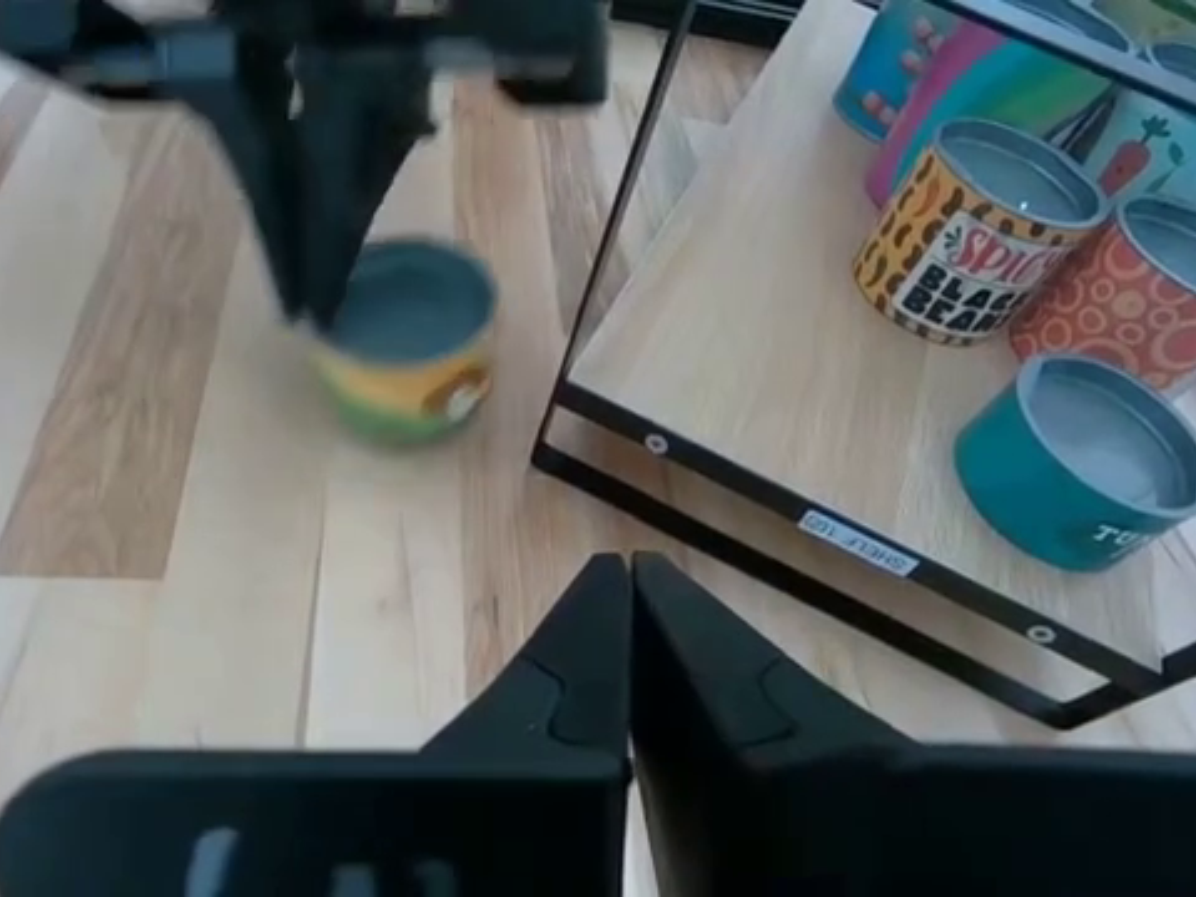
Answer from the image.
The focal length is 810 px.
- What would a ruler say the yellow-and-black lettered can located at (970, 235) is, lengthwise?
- 0.086 m
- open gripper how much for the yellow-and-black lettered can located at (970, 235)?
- 0.061 m
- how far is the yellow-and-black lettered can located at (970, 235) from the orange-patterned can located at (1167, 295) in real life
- 0.067 m
